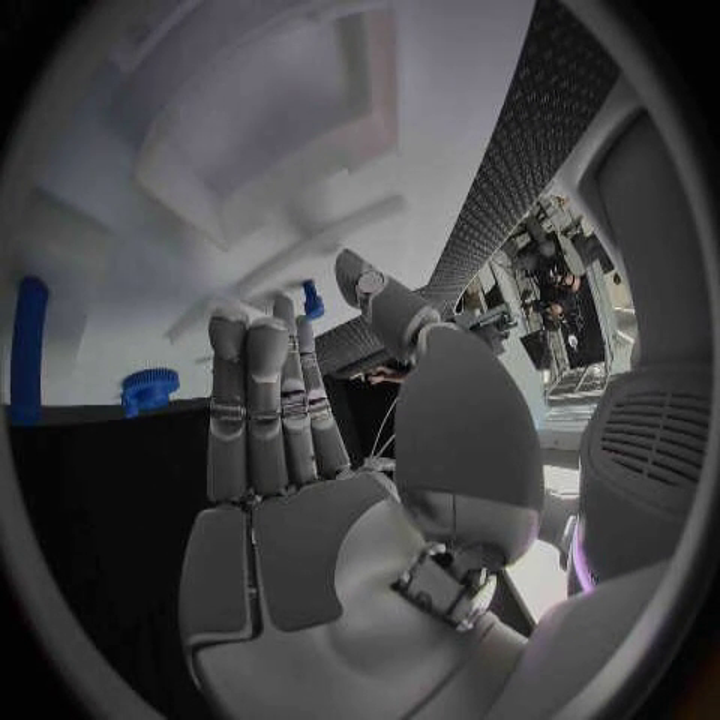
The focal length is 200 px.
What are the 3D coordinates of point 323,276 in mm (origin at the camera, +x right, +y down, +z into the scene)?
(-22, -47, 138)

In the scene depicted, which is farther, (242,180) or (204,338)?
(204,338)

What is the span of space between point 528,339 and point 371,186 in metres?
3.582

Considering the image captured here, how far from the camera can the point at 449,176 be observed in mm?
90

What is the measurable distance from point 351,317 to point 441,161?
18.9cm

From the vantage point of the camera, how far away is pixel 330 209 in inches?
3.47

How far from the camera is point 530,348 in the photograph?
2395 mm

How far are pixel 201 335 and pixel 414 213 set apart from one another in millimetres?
169

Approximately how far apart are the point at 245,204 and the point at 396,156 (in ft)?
0.221

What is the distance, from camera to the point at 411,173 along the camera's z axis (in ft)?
0.272

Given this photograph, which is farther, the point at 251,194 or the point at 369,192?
the point at 369,192

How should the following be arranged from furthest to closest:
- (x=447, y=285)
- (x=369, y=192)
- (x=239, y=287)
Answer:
1. (x=447, y=285)
2. (x=239, y=287)
3. (x=369, y=192)

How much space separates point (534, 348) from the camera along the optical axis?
7.396 ft

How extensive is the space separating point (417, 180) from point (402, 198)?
0.040 ft

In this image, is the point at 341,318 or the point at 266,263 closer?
the point at 266,263

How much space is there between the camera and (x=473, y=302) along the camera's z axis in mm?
1350

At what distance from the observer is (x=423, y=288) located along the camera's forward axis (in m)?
0.276

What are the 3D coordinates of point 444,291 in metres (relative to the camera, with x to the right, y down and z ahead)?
(0.161, -0.096, 0.332)

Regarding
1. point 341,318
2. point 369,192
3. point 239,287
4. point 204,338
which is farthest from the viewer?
point 341,318

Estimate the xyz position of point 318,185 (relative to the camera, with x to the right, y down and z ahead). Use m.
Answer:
(-0.015, -0.059, 0.073)

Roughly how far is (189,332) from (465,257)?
29.5 centimetres

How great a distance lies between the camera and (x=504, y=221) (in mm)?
161

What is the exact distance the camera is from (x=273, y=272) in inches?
4.34
